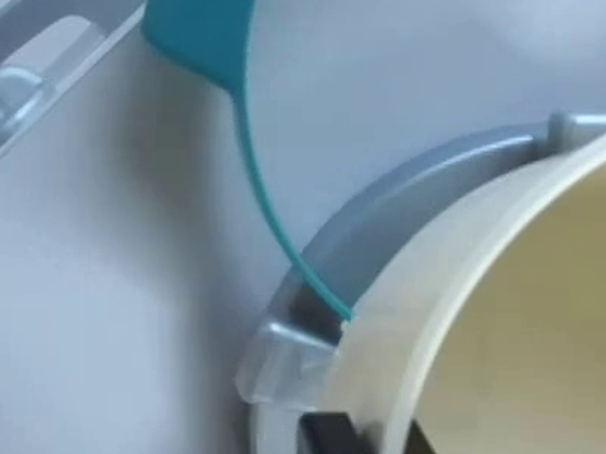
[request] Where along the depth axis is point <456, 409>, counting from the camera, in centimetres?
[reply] 21.4
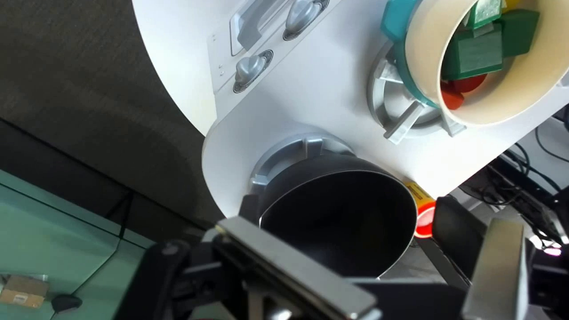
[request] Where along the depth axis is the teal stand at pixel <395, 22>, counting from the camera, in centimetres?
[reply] 27.2
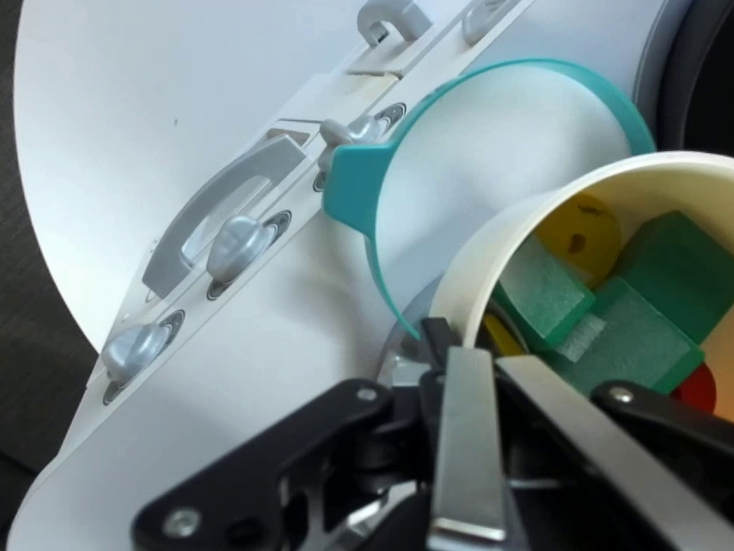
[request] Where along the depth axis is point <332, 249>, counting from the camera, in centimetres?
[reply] 23.3
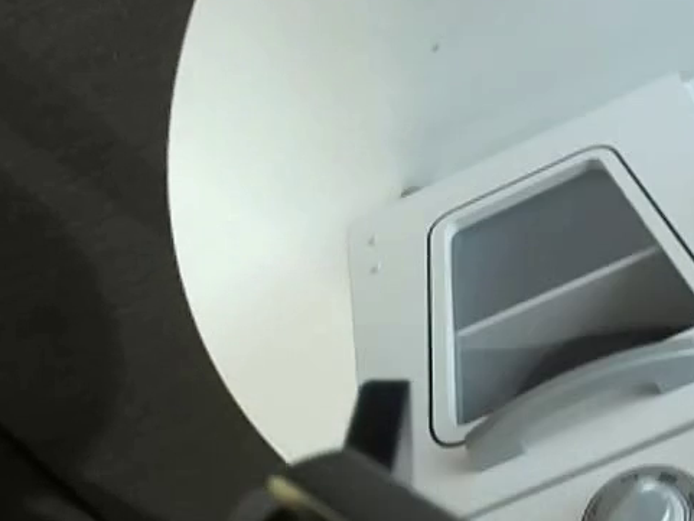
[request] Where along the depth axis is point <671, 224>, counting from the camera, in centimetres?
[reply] 58.2
